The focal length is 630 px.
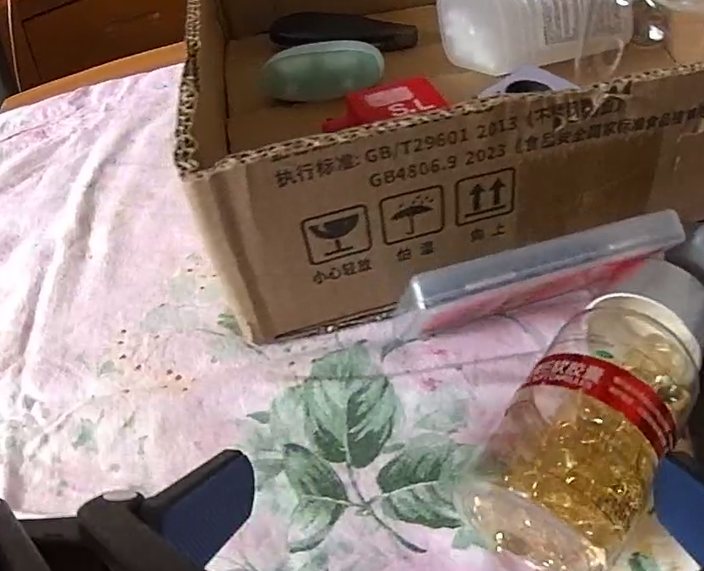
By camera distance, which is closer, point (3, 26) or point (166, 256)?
point (166, 256)

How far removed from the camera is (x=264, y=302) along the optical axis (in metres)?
0.206

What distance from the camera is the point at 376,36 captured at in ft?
1.093

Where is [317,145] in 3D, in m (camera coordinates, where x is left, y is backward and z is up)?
(0.010, -0.167, 0.038)

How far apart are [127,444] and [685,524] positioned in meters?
0.171

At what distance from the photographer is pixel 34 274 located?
267mm

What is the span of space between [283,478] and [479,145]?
0.117 meters

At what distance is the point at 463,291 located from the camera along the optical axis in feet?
0.603

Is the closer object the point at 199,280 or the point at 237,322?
the point at 237,322

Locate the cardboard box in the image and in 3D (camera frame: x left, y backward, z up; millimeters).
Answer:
(487, 181), at (-42, -191, 33)

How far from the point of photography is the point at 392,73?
320mm

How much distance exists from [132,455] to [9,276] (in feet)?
0.429

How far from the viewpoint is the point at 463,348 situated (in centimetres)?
21.2

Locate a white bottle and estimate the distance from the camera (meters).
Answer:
(529, 25), 0.265 meters

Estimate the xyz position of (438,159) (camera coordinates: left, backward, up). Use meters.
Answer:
(-0.025, -0.181, 0.037)

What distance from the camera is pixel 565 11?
0.870 feet

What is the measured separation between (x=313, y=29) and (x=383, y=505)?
27.0cm

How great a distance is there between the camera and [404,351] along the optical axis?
0.213 meters

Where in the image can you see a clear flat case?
[546, 270]

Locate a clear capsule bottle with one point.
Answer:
[588,443]

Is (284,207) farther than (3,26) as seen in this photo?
No
